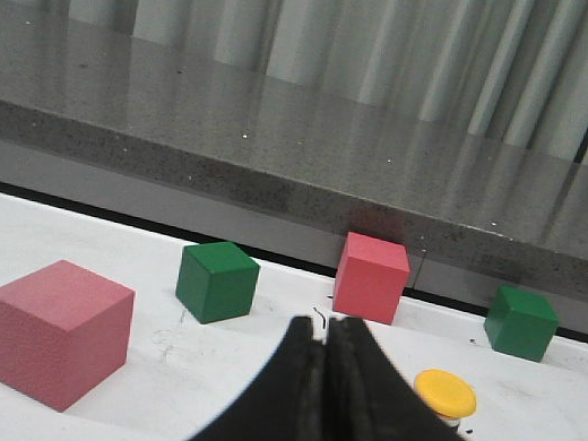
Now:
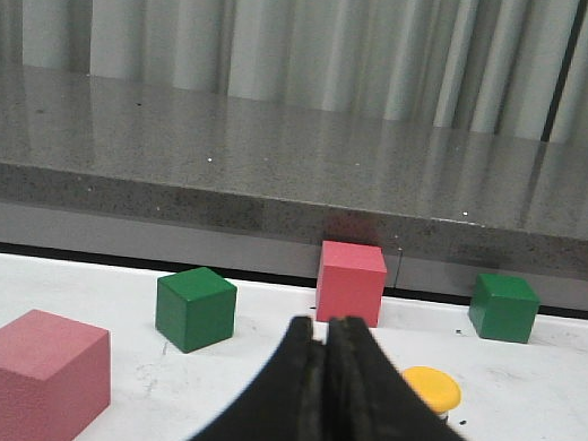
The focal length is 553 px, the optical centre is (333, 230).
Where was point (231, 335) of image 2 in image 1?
[248, 312]
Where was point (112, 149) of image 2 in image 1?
[151, 113]
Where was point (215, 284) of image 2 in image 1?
[239, 260]
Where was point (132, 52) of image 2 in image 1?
[177, 20]
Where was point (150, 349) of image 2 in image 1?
[168, 315]
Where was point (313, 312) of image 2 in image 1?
[330, 302]
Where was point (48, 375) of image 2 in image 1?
[71, 327]
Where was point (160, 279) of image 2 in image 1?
[186, 248]
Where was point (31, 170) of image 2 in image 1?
[71, 123]
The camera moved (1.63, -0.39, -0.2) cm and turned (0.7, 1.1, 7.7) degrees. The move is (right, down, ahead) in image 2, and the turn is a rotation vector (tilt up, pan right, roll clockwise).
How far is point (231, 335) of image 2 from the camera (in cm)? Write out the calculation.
Same point in image 1: (248, 312)
Lens distortion: small
Without the rotation = (248, 312) rotated by (-0.7, -1.1, -7.7) degrees = (249, 331)
Parallax in x = 249 - 231 = 18 px
Pixels from centre = 249 - 333 = -84 px
Depth = (focal length * move right - pixels from centre * move ahead) / parallax = (553 * 1.63 - (-84) * (-0.2)) / 18 = (901.39 - 16.8) / 18 = 884.59 / 18 = 49.1 cm
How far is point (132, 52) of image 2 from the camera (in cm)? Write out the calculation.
Same point in image 1: (177, 20)
Lens distortion: small
Without the rotation = (177, 20) rotated by (-0.7, -1.1, -7.7) degrees = (140, 50)
Parallax in x = 140 - 132 = 8 px, too small to triangulate
Estimated depth ~ 112.4 cm
